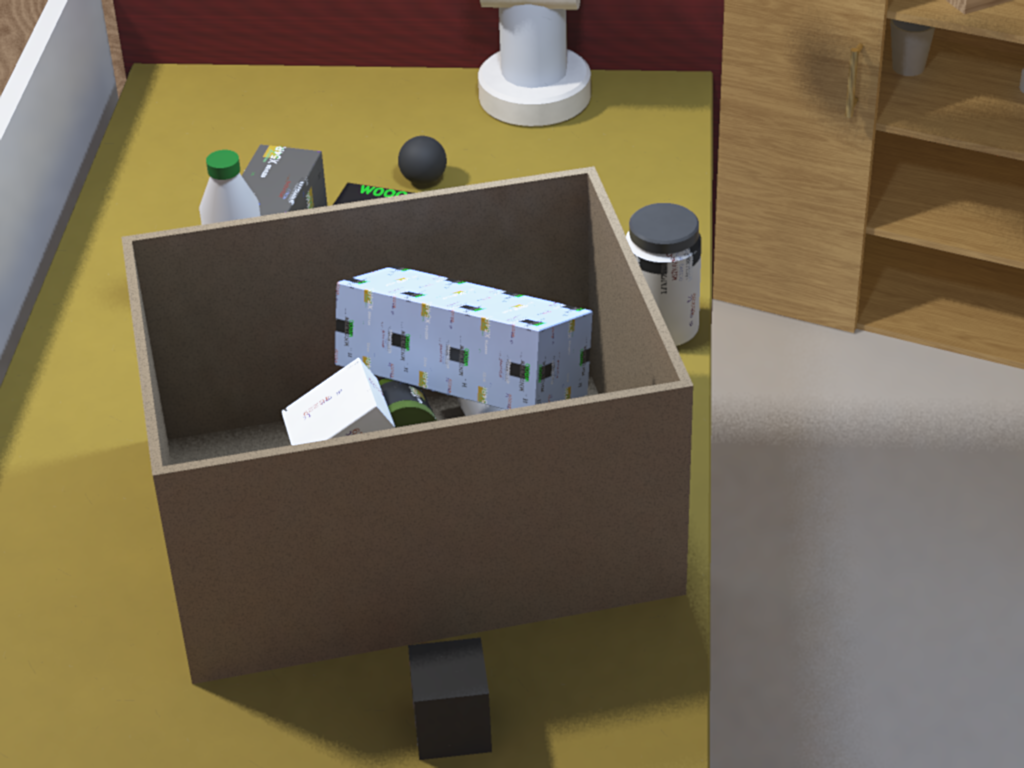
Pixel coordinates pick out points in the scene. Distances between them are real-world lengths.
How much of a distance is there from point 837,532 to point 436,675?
143.2 centimetres

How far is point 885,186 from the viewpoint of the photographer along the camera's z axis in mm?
3178

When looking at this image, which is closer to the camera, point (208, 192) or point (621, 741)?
point (621, 741)

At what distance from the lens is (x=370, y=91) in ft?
7.510

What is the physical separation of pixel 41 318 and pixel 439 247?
1.462ft

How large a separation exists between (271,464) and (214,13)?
3.072ft

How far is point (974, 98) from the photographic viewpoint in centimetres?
302.5

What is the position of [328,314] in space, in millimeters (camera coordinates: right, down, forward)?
(-158, -60, 1798)

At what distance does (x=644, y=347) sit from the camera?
5.425 ft

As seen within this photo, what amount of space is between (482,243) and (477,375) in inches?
8.62

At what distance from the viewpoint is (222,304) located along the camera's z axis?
176.7 centimetres

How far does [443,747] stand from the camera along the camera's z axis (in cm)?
155.5

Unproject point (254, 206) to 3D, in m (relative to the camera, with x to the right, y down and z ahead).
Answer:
(-0.236, -0.163, 1.910)

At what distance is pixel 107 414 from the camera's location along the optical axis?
6.167 feet

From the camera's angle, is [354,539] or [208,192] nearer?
[354,539]

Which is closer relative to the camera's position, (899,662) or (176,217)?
(176,217)

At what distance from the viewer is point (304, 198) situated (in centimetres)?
202.2

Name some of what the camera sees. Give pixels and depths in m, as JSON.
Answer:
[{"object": "block", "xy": [450, 698], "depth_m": 1.521}]
